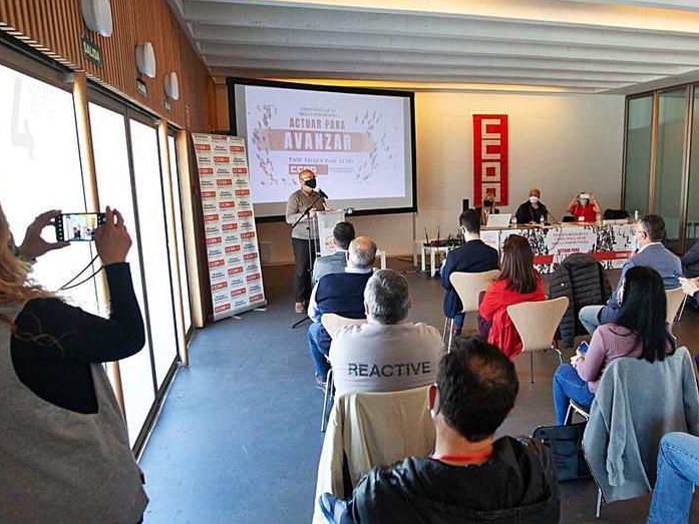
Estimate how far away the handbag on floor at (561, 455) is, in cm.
275.4
